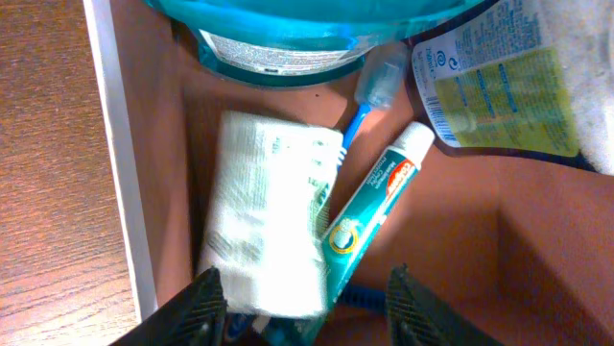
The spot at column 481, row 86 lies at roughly 12.3cm from the camera.
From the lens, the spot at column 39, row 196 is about 16.4cm away.
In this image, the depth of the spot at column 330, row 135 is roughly 15.6cm.
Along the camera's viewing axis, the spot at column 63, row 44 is 15.6cm out.
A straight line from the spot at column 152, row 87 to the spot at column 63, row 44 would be 8.8cm long.
